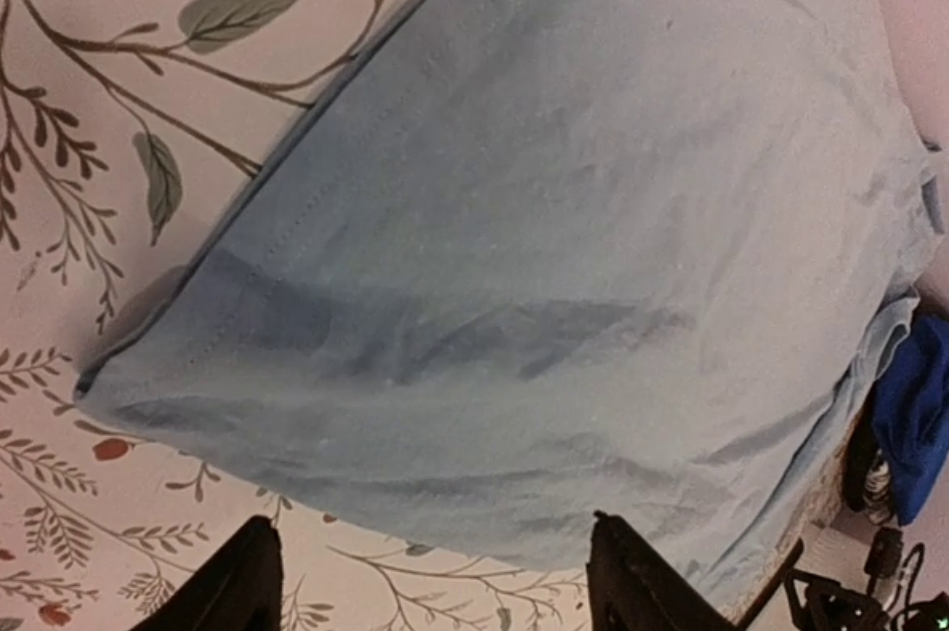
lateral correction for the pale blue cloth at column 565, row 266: Right.
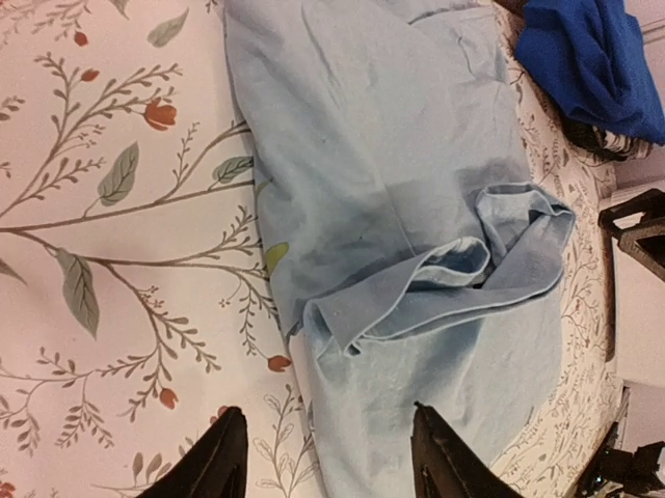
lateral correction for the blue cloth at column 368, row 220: Right.
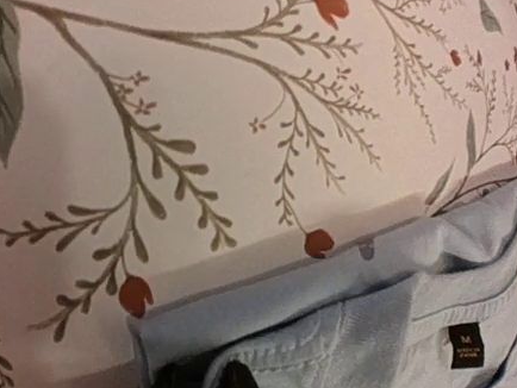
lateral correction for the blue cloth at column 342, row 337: Right.
